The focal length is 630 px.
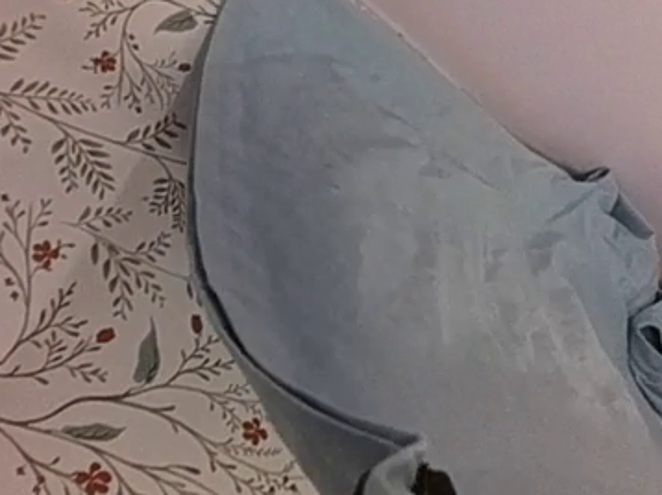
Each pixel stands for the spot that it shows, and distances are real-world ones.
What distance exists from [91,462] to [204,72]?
217mm

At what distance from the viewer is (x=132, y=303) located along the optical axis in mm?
302

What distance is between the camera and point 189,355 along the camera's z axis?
12.36 inches

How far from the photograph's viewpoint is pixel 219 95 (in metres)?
0.35

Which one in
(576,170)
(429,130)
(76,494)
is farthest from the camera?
(576,170)

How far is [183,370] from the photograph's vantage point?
12.21 inches

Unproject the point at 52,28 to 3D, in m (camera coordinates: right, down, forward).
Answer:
(-0.155, -0.114, 0.308)

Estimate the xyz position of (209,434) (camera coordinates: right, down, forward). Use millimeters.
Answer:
(-62, 95, 309)

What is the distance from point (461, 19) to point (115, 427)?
404mm

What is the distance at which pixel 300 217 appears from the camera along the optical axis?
13.82 inches

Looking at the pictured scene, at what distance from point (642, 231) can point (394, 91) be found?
14.27 inches

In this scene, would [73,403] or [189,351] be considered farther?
[189,351]

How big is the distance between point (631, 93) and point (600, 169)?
0.351 ft

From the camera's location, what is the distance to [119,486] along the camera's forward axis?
0.27 metres

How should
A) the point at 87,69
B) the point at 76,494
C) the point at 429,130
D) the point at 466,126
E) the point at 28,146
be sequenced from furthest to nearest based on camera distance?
the point at 466,126 > the point at 429,130 > the point at 87,69 > the point at 28,146 > the point at 76,494

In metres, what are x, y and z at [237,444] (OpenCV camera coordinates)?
(-0.049, 0.102, 0.316)

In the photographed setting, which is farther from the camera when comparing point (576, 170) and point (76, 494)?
point (576, 170)

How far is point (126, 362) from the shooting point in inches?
11.52

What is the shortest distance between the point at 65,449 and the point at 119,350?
0.06 metres

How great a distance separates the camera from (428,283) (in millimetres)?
396

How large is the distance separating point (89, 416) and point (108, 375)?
2.2 cm

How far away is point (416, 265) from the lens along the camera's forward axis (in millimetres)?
396

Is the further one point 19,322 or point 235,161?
point 235,161
